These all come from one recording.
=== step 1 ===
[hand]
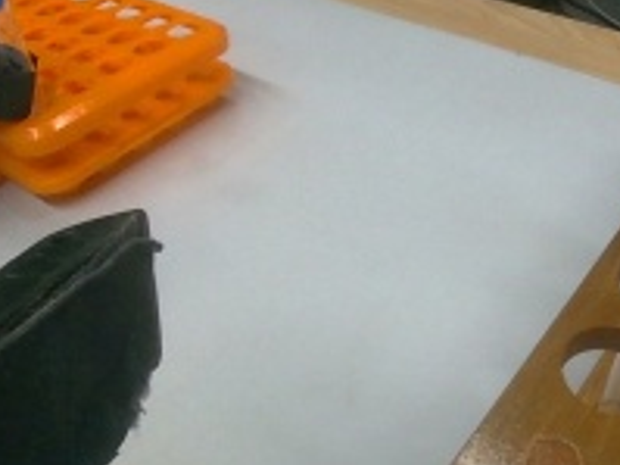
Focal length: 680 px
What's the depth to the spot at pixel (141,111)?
36.7cm
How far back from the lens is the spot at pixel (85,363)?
7.5cm
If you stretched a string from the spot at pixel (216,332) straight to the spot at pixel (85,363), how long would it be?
20.5cm
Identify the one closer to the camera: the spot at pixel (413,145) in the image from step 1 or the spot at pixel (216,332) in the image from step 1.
the spot at pixel (216,332) in the image from step 1
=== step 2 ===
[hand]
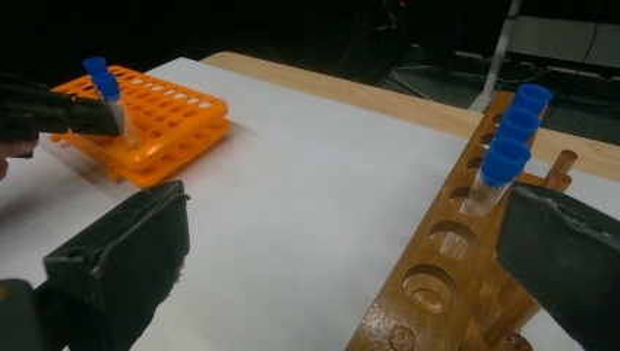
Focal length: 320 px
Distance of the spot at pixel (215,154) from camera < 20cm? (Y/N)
N
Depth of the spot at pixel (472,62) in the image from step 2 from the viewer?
191.9cm
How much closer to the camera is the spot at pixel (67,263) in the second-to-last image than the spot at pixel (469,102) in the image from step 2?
151.8cm
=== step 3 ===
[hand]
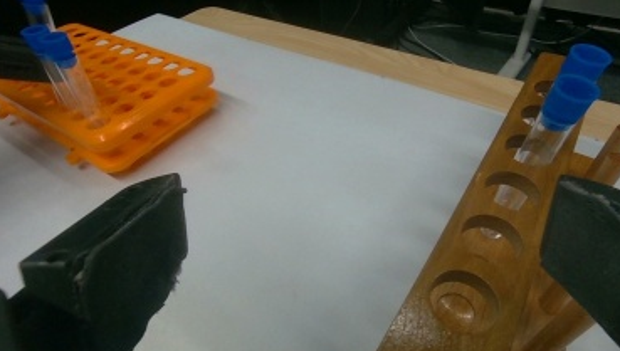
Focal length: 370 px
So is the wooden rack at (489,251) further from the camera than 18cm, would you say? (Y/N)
N
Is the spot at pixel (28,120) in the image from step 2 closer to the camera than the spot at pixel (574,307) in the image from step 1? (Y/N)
N
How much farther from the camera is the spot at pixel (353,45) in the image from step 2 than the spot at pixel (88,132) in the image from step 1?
118.8cm
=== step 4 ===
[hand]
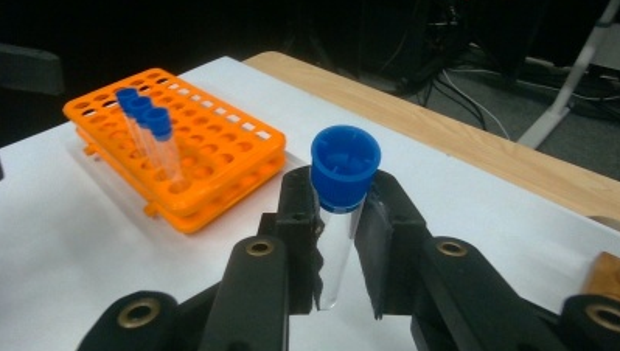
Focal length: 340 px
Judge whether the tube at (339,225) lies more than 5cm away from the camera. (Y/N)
Y
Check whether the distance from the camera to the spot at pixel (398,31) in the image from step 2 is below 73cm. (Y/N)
N
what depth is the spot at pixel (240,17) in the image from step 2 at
150.1cm
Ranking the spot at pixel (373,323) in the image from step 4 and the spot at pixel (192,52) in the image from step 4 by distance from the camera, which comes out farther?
the spot at pixel (192,52) in the image from step 4
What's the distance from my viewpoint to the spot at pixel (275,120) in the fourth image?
41.9cm
